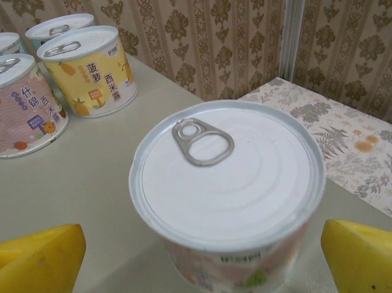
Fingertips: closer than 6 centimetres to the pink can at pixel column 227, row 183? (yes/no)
yes
